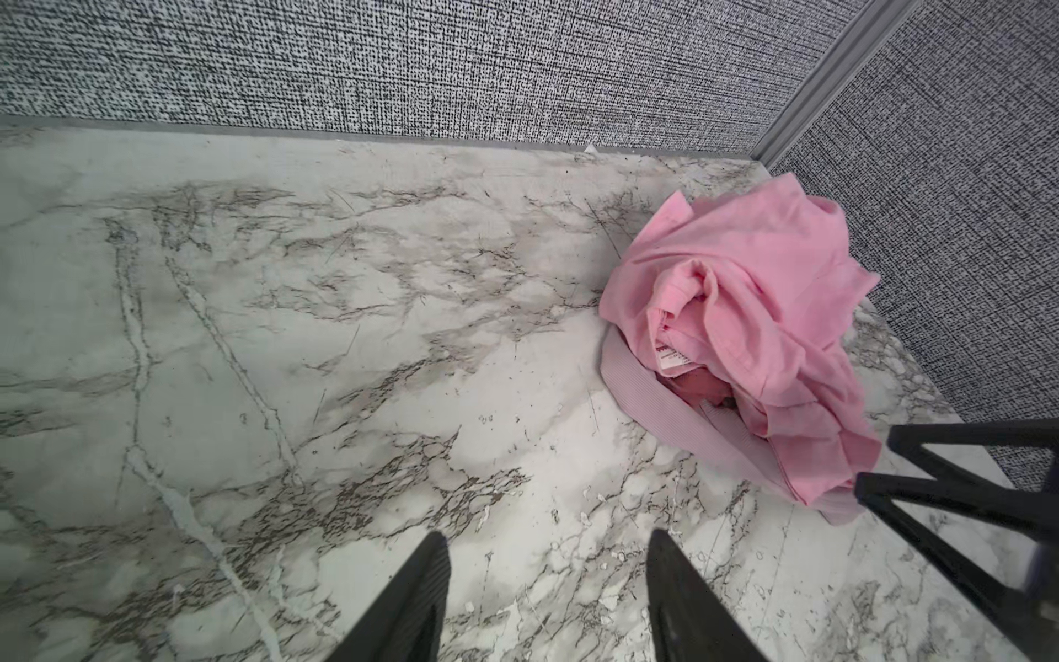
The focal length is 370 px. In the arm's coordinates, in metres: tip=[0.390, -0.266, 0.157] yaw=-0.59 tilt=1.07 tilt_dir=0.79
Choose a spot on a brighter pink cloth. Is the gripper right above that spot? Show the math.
Brighter pink cloth: at (737, 283)
Going straight down, the gripper lands at: (457, 578)
Error right in the picture ≈ 0.164 m
Error up in the picture ≈ 0.165 m
Picture right, in the arm's axes = (cos(yaw), sin(yaw)) = (cos(-0.59), sin(-0.59)) = (0.831, -0.556)
Picture up, in the arm's axes = (-sin(yaw), cos(yaw)) = (0.556, 0.831)
Move = error right × picture right + error up × picture up = 0.164 × (0.831, -0.556) + 0.165 × (0.556, 0.831) = (0.228, 0.046) m
Target = tip + move = (0.390, -0.266) + (0.228, 0.046) = (0.618, -0.220) m
Length of the move = √(0.228² + 0.046²) = 0.233 m
Lined up (within 0.02 m)? 0.233 ≥ 0.02, so no
